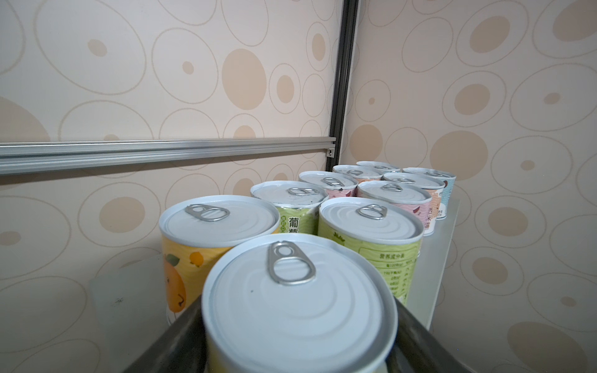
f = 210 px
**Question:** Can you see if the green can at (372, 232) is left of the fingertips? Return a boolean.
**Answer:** False

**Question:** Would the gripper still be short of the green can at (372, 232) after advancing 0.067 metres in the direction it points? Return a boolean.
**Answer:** False

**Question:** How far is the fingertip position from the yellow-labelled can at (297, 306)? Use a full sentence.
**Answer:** Measured at the fingertips, my distance to the yellow-labelled can at (297, 306) is 2.0 centimetres.

